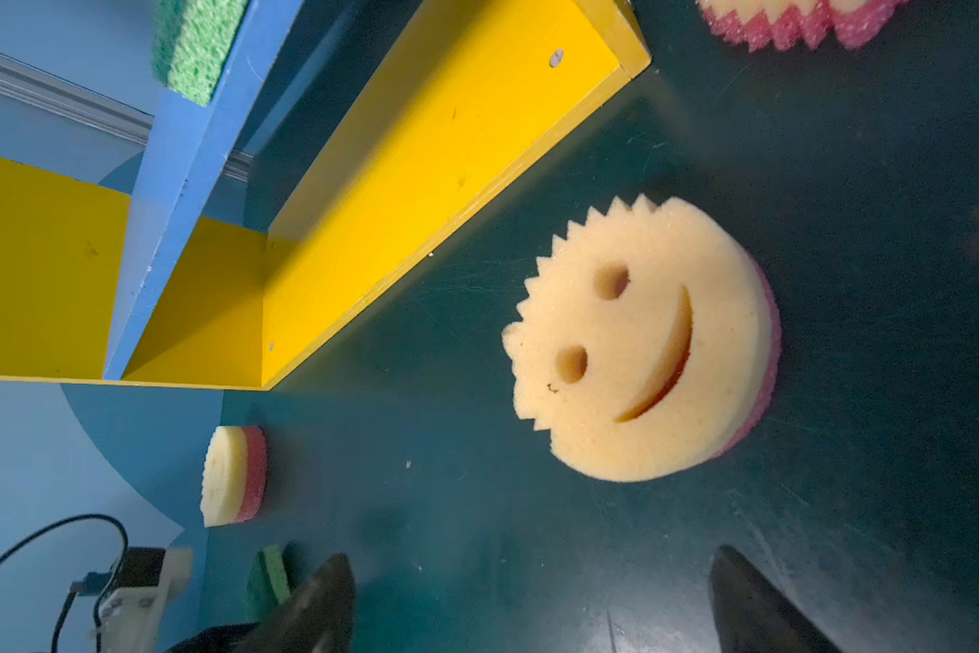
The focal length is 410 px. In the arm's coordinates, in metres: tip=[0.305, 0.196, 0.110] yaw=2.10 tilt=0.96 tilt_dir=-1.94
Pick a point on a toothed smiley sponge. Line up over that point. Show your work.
Toothed smiley sponge: at (643, 345)
Spot straight below the gripper: (683, 510)
Error right in the picture: about 0.007 m, after correcting for the viewing angle (in raw pixels, the point is left of the landing spot)
Error up in the picture: about 0.057 m
Picture right, in the arm's axes = (cos(yaw), sin(yaw)) = (cos(2.10), sin(2.10)) = (-0.505, 0.863)
Picture up, in the arm's axes = (-sin(yaw), cos(yaw)) = (-0.863, -0.505)
Move = error right * picture right + error up * picture up = 0.007 * (-0.505, 0.863) + 0.057 * (-0.863, -0.505) = (-0.053, -0.023) m
Goal = tip + move = (0.305, 0.196) + (-0.053, -0.023) = (0.252, 0.173) m
Distance to move = sqrt((-0.053)^2 + (-0.023)^2) = 0.058 m
Lined up to begin with (within 0.02 m)? 0.058 >= 0.02, so no
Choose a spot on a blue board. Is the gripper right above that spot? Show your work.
Blue board: at (195, 133)
Spot straight below the gripper: (683, 510)
Error right in the picture: about -0.173 m
Error up in the picture: about 0.167 m
Picture right, in the arm's axes = (cos(yaw), sin(yaw)) = (cos(2.10), sin(2.10)) = (-0.505, 0.863)
Picture up, in the arm's axes = (-sin(yaw), cos(yaw)) = (-0.863, -0.505)
Move = error right * picture right + error up * picture up = -0.173 * (-0.505, 0.863) + 0.167 * (-0.863, -0.505) = (-0.057, -0.234) m
Goal = tip + move = (0.305, 0.196) + (-0.057, -0.234) = (0.248, -0.038) m
Distance to move = sqrt((-0.057)^2 + (-0.234)^2) = 0.241 m
Lined up (within 0.02 m)? 0.241 >= 0.02, so no
